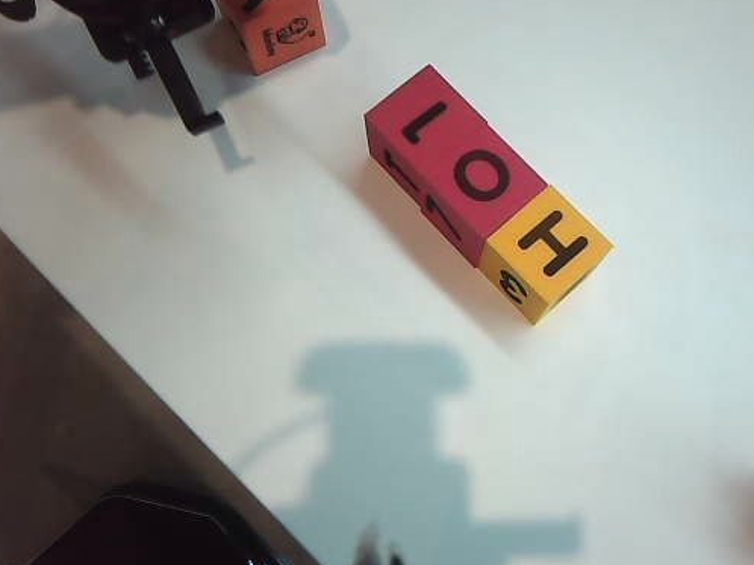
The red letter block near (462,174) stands 0.07 metres high.
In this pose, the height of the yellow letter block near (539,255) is 0.07 metres.
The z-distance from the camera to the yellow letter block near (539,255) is 0.35 metres.
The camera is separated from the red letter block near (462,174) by 0.36 metres.
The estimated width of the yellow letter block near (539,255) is 0.06 metres.
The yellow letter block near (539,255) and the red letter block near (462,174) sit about 0.06 metres from each other.
